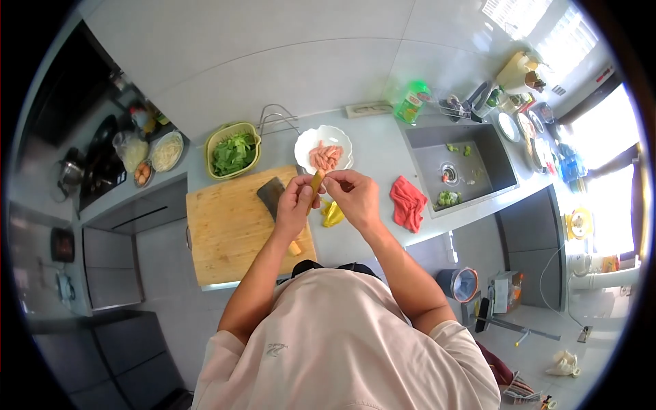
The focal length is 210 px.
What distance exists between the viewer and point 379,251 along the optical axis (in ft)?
1.220

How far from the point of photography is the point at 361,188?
1.171 ft

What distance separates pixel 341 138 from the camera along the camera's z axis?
0.727 metres

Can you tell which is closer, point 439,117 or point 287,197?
point 287,197

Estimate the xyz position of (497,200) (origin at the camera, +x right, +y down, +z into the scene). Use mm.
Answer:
(814, -29, 751)

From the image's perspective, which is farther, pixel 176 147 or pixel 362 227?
pixel 176 147

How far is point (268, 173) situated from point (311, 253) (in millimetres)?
322

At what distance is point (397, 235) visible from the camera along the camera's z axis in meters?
0.687

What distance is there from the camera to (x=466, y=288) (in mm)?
1197

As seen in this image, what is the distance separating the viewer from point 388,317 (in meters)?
0.326

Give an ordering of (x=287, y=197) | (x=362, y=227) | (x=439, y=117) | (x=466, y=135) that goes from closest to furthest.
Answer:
(x=362, y=227)
(x=287, y=197)
(x=439, y=117)
(x=466, y=135)

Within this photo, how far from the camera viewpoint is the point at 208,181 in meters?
0.766

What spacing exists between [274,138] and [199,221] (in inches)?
16.44

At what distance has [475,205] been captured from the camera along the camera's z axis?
2.360ft

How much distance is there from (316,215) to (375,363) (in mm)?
527

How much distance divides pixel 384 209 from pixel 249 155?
50.5 cm

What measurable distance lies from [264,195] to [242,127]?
0.280m

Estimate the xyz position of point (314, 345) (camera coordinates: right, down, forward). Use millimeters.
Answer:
(-17, 195, 250)

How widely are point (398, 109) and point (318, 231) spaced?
0.585 metres

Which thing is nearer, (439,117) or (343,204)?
(343,204)

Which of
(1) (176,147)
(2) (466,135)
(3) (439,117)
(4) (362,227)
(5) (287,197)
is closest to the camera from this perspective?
(4) (362,227)

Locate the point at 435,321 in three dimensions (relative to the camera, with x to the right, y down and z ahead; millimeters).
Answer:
(218, 230, 333)

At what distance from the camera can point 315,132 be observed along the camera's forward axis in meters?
0.732
